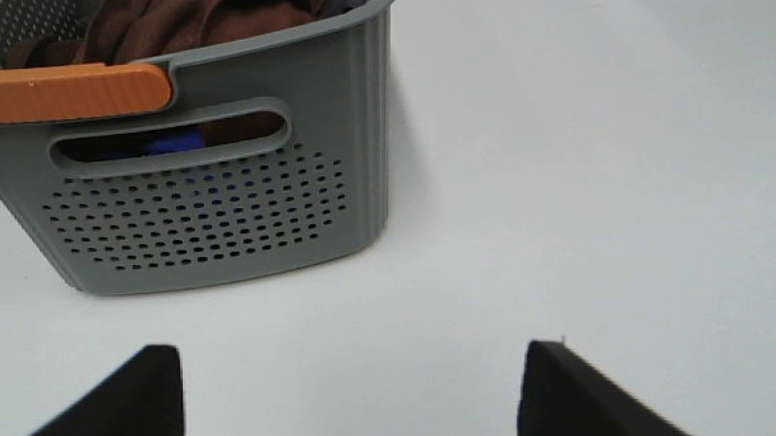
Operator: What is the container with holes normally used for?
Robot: It is normally used for holding and carrying laundry or other household items.
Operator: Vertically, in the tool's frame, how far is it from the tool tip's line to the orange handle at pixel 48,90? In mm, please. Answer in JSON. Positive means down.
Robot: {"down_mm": -22}
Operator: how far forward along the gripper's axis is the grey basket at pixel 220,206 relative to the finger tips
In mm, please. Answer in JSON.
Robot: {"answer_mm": 256}
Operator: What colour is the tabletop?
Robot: White
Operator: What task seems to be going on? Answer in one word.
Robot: Laundry
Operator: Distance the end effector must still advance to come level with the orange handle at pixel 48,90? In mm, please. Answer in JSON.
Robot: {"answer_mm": 191}
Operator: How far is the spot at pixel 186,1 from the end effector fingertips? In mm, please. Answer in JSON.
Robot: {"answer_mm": 350}
